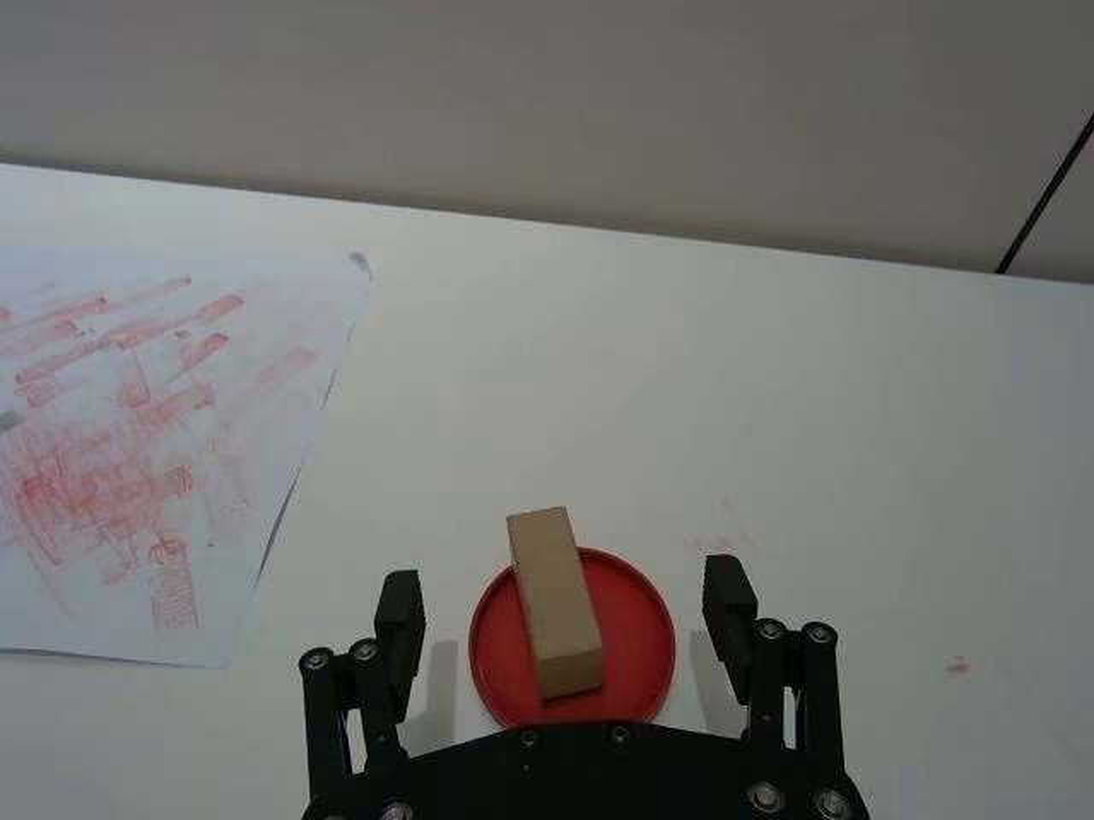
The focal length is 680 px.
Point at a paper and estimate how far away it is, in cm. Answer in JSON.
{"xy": [156, 429], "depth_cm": 27.4}
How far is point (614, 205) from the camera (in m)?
0.350
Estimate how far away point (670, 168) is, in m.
0.328
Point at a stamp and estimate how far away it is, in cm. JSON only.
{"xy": [556, 598], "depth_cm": 19.7}
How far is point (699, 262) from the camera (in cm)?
32.8
